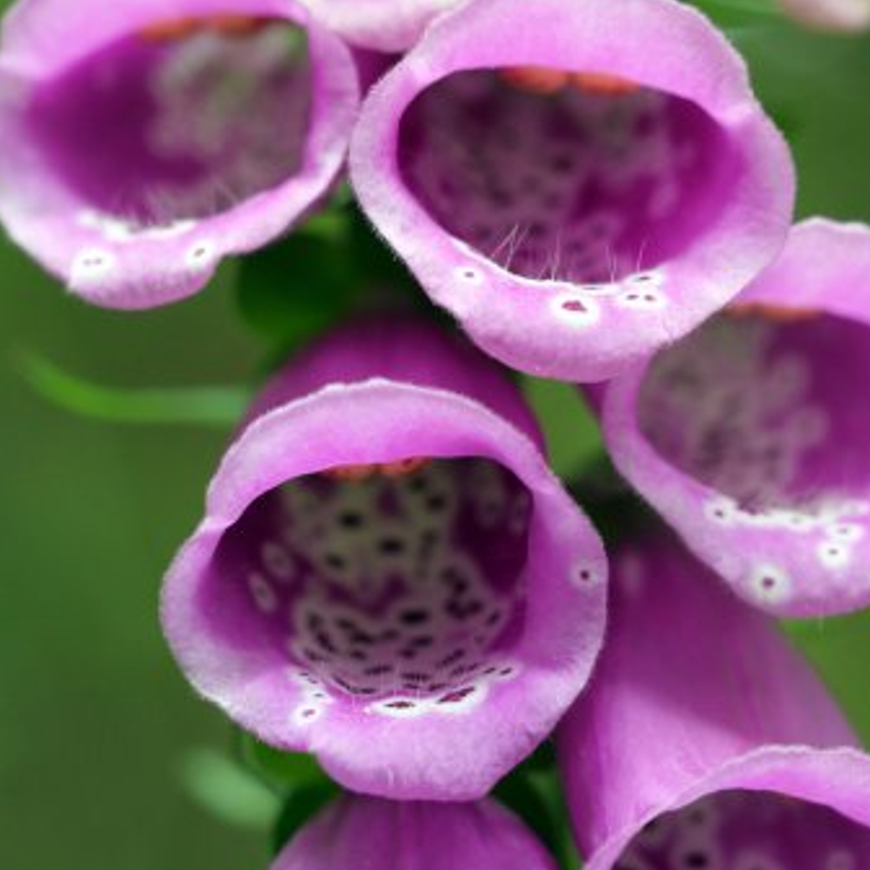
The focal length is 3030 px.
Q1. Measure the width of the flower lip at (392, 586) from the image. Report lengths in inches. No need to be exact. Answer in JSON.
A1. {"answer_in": 1}

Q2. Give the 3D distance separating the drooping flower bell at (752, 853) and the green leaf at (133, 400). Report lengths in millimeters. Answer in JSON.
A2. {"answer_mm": 58}

